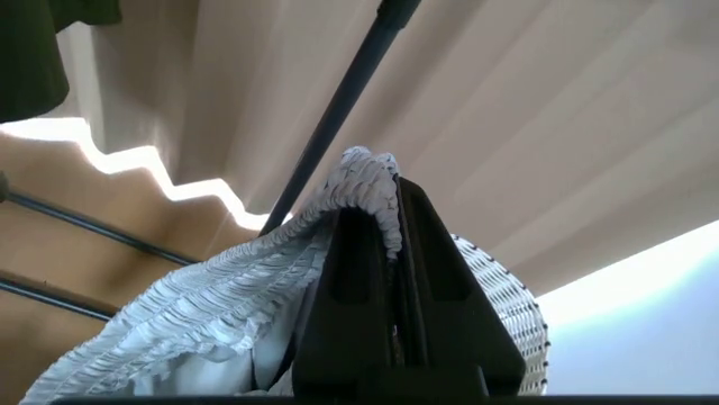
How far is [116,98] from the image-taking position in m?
0.785
